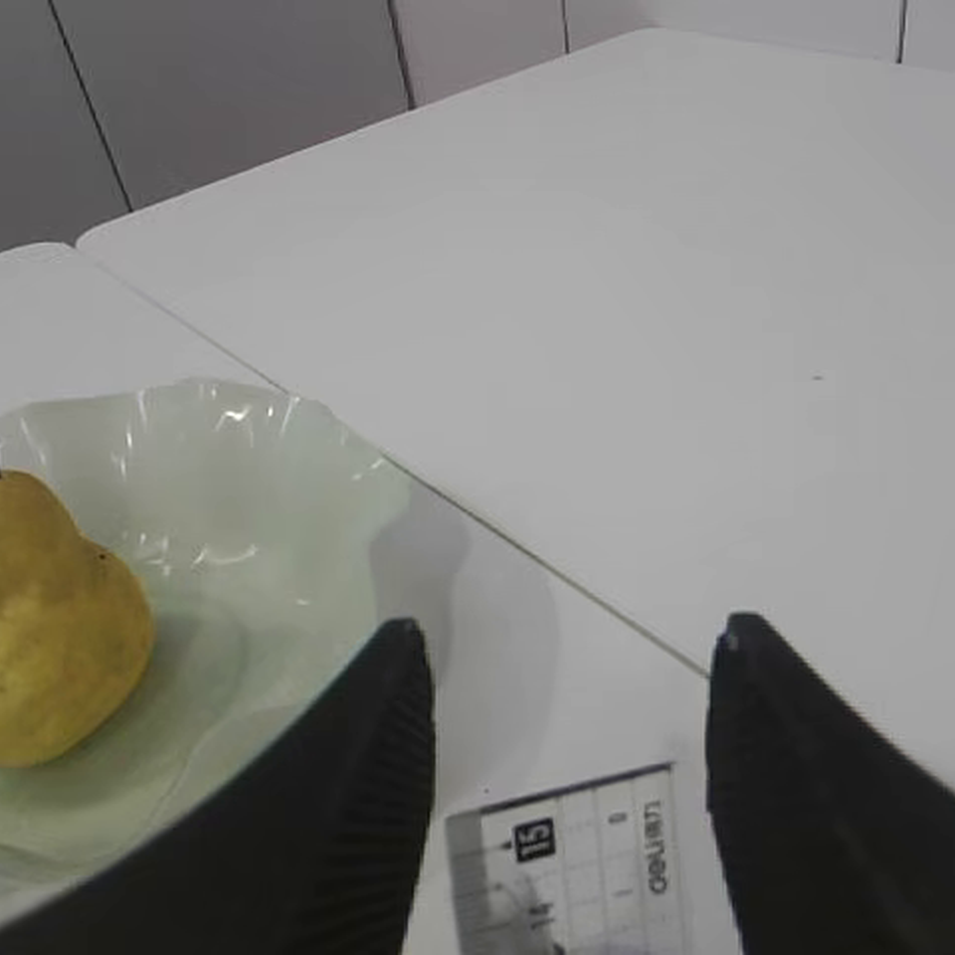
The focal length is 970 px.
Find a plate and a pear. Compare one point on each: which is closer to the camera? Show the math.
Plate: pixel (271, 498), depth ~ 37.8 cm
Pear: pixel (32, 629), depth ~ 29.1 cm
Compare the depths: 29.1 < 37.8
Closer to the camera: pear
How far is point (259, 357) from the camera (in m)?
0.531
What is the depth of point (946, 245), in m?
0.554
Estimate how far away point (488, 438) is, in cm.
44.4
